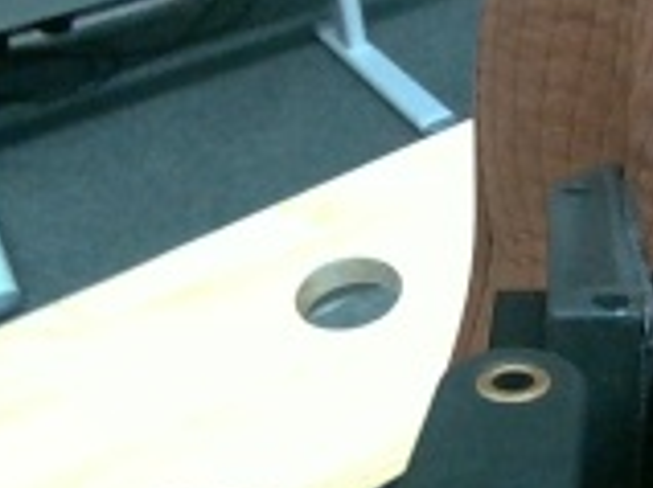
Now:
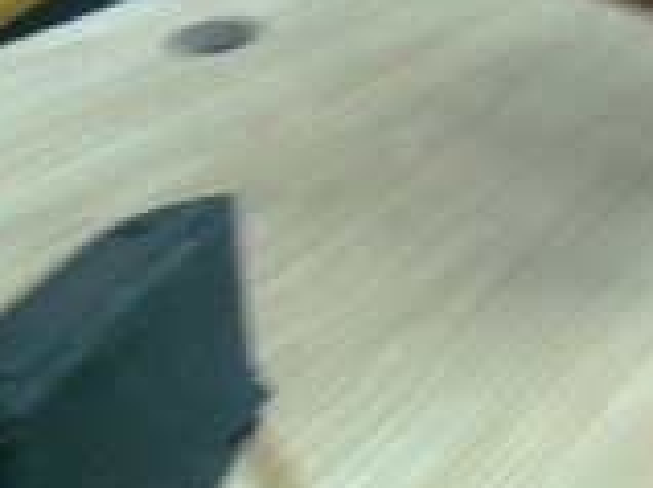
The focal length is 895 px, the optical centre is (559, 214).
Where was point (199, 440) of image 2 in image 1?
on the gripper
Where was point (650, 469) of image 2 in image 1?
out of view
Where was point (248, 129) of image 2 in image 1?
out of view
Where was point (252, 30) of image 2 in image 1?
[394, 287]
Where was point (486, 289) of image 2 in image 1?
out of view
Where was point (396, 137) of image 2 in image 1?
out of view
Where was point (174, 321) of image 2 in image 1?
on the gripper
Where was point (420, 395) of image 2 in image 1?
out of view
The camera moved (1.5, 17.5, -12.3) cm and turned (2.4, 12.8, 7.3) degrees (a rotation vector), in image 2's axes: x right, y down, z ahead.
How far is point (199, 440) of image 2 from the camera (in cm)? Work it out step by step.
Match in image 1: it moves with the camera, so can't triangulate
Depth by eye: about 8.2 cm
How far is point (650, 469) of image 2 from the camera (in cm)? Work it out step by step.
Match in image 1: out of view, so can't triangulate
Depth by eye: about 27.1 cm
